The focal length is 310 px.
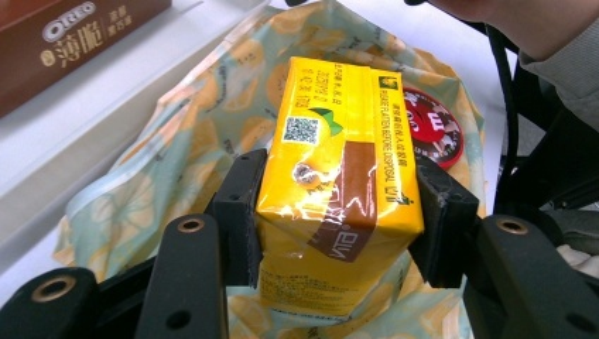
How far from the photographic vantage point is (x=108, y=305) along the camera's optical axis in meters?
0.064

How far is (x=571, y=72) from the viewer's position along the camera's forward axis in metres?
0.271

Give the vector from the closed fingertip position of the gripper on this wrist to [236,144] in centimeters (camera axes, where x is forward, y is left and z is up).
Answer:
(10.4, 5.4, 1.9)

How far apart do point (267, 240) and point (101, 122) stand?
0.491 ft

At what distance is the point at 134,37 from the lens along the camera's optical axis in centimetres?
26.5

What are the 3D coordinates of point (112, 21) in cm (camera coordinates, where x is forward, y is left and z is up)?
(23.7, 14.6, 11.5)

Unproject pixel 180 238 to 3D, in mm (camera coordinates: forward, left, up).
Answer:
(68, 26, -15)

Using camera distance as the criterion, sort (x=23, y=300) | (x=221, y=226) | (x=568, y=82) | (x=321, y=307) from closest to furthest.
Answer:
(x=23, y=300) → (x=221, y=226) → (x=321, y=307) → (x=568, y=82)

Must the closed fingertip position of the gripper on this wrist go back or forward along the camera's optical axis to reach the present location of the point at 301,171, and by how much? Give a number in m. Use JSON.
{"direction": "back", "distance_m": 0.027}

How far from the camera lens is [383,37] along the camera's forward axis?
0.231 meters

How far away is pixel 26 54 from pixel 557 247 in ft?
1.644

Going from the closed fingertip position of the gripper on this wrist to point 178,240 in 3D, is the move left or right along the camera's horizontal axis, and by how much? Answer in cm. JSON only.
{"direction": "left", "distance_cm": 3.6}

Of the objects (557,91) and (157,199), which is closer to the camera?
(157,199)

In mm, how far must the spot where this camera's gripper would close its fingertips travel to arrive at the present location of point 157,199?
85

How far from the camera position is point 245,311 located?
148mm

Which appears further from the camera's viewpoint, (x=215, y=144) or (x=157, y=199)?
(x=215, y=144)

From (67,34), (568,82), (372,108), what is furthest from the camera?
(568,82)

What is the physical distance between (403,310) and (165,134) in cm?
14.3

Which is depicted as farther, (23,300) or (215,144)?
(215,144)

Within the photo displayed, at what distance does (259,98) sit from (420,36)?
271mm

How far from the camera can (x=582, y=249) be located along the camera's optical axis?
1.154 feet

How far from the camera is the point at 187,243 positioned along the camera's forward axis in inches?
2.59

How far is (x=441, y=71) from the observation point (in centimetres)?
24.5

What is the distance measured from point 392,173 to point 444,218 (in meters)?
0.019

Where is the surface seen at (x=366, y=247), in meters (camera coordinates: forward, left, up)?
(0.084, -0.018, -0.022)

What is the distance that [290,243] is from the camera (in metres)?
0.085

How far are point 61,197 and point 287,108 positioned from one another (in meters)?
0.167
